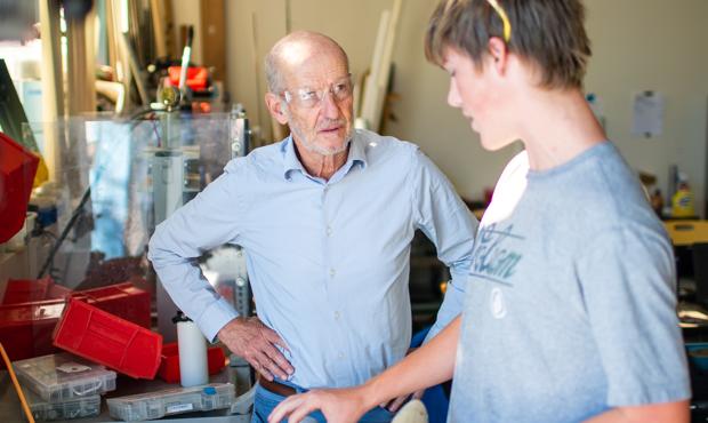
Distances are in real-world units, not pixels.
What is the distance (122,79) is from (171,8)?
5.12ft

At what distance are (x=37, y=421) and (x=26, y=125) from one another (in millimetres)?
1031

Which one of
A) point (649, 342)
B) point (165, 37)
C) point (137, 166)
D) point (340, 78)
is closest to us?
point (649, 342)

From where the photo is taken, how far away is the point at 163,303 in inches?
109

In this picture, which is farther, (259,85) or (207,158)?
(259,85)

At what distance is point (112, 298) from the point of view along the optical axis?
8.51 ft

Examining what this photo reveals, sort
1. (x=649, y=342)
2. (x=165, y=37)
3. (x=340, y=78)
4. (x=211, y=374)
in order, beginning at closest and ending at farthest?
(x=649, y=342) < (x=340, y=78) < (x=211, y=374) < (x=165, y=37)

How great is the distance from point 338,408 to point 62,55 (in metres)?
2.53

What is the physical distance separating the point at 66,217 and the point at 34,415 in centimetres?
100

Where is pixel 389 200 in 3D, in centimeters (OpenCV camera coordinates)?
(8, -2, 199)

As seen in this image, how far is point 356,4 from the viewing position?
5.79 metres

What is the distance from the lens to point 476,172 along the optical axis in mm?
6059

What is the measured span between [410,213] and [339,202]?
0.17m

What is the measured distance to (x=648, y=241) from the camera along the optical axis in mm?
998

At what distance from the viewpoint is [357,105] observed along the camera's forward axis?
5.74m

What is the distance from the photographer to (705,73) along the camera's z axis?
623 cm

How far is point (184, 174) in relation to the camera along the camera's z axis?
2.72 m

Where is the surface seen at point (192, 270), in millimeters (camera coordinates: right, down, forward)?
(-408, 148, 2186)

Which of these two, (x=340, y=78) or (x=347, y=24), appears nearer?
(x=340, y=78)

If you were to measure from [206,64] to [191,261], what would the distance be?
3.55m

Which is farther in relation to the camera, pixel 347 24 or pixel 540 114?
pixel 347 24

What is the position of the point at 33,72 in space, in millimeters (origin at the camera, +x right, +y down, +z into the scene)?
(-1107, -480, 2992)

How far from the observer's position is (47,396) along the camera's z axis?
219 cm
